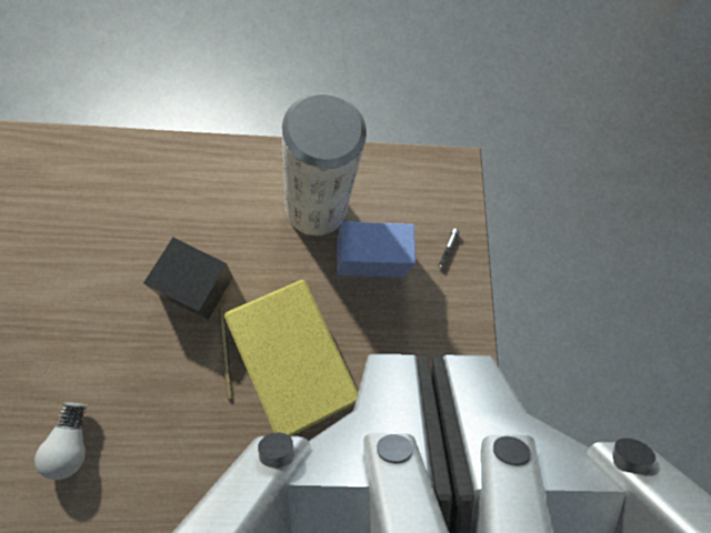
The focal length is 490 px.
The sponge @ (291, 359) lies at a distance from point (313, 18) of about 1375mm.
The bulb @ (63, 444) is at a depth of 332mm.
Of the can @ (320, 160) and point (16, 195), the camera is farther from point (16, 195).
The camera's distance to the block @ (376, 249) comes out to 378mm.
The image puts point (313, 18) at a depth of 1461mm.
The camera's distance to the bolt @ (449, 247) comes out to 427mm.
The camera is separated from the sponge @ (291, 359) by 355mm.
From the viewpoint of this photo, point (604, 402) is 1250mm away.
